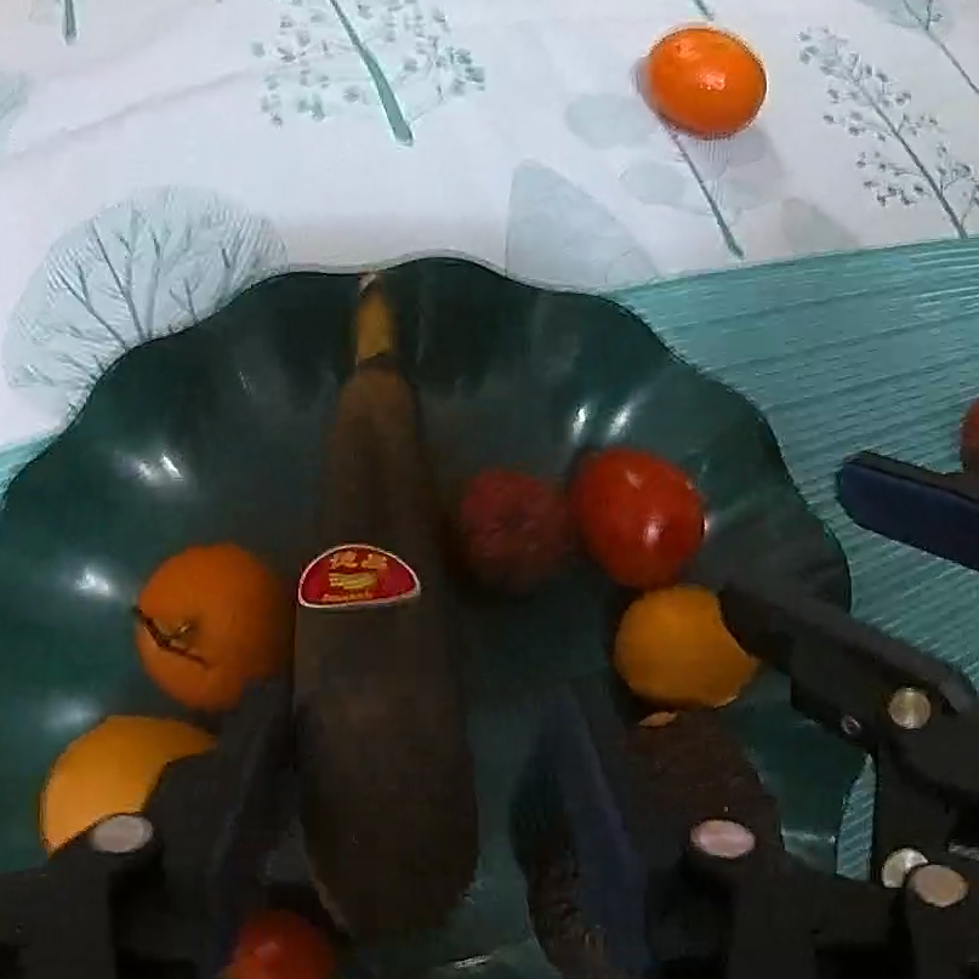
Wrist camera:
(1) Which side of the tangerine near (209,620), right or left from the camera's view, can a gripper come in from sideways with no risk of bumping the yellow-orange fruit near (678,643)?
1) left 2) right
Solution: 1
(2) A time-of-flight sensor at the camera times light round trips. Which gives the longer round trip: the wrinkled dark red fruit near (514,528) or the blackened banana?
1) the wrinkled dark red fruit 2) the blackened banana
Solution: 1
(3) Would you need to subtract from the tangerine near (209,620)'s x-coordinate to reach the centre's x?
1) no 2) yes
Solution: 1
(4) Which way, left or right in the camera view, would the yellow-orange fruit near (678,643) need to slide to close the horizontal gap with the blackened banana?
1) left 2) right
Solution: 1
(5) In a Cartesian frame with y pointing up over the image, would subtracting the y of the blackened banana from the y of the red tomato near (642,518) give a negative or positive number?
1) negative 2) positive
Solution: 2
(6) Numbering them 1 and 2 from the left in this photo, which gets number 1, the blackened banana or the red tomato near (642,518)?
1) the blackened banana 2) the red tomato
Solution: 1
